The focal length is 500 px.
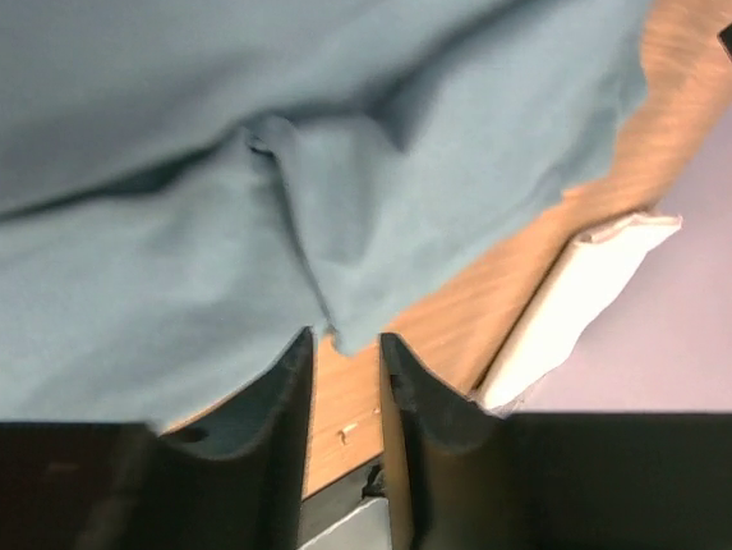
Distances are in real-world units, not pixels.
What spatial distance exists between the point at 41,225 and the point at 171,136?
4.3 cm

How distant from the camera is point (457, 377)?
0.521 metres

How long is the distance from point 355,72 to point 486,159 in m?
0.089

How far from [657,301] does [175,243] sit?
0.668m

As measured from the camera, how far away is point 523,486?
39 millimetres

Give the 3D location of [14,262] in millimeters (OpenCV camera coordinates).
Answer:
(-97, -3, 136)

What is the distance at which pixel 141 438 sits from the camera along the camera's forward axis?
37 mm

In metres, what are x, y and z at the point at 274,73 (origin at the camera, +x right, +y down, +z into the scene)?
(-0.028, -0.062, 0.154)

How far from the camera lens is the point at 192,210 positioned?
0.529 ft

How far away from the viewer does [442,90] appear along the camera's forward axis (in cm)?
19.4

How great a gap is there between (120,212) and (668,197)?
635mm

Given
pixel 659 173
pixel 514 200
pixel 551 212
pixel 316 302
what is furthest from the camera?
pixel 659 173

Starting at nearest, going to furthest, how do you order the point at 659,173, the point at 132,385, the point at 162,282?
1. the point at 162,282
2. the point at 132,385
3. the point at 659,173

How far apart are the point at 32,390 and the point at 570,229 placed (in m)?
0.416

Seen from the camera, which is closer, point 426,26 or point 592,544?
point 592,544

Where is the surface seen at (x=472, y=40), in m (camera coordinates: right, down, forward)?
(0.042, -0.094, 0.200)

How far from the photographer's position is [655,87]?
0.368 meters

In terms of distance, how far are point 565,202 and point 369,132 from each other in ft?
0.854

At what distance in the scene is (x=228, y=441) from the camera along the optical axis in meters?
0.067

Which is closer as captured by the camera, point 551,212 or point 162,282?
point 162,282

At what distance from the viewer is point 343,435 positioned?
0.412 m

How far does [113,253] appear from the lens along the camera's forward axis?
0.155 meters

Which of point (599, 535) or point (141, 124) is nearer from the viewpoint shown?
point (599, 535)
